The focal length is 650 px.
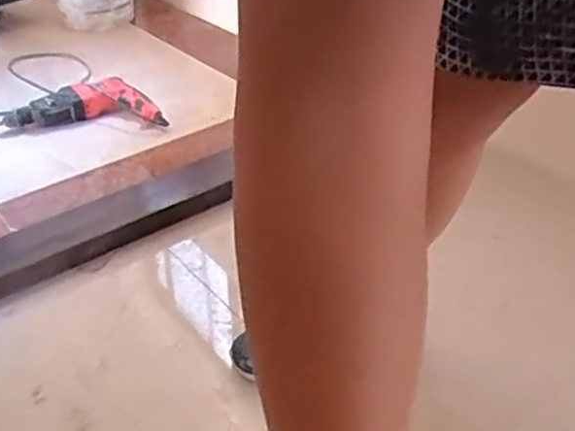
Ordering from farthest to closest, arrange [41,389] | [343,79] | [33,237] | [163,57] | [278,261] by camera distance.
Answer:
[163,57] > [33,237] > [41,389] > [278,261] > [343,79]

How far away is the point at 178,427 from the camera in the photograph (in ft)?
2.993

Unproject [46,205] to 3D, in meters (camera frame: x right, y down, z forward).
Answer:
(-0.524, -0.022, 1.350)

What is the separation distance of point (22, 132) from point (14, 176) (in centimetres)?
14.7

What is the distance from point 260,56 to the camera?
0.291 meters

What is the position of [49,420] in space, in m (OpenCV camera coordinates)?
(-0.350, 0.301, 0.905)

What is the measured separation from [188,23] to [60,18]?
1.330 ft

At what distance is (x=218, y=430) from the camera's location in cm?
90.7

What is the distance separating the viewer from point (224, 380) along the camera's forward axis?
38.70 inches

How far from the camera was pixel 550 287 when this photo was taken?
1.119 metres

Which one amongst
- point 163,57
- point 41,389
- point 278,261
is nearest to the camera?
point 278,261

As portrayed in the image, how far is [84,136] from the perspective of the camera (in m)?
1.566

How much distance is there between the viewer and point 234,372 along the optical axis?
3.260 feet

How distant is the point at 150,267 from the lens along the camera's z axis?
118.7 centimetres

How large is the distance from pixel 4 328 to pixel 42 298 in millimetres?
86

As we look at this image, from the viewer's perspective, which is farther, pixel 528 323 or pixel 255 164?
pixel 528 323

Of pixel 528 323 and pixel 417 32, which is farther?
pixel 528 323

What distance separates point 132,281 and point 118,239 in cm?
11.3

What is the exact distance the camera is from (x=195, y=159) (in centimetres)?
142.7

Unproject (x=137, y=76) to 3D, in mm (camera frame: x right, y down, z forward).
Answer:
(-398, -365, 1681)

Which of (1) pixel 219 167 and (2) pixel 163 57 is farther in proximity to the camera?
(2) pixel 163 57

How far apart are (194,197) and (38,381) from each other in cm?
48.8

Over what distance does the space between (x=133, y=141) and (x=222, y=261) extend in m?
0.524
